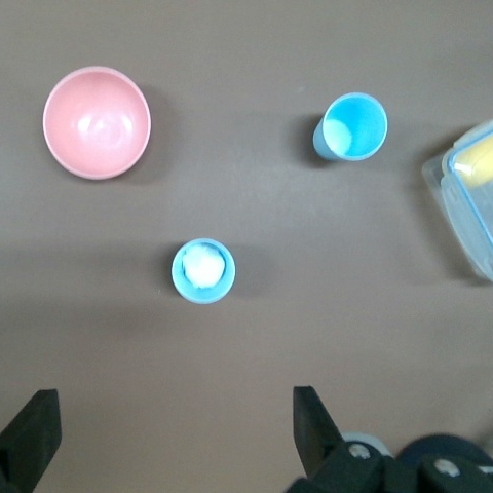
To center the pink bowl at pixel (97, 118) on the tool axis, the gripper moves 12.7 cm left and 18.8 cm up.
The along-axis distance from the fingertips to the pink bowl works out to 38.5 cm.
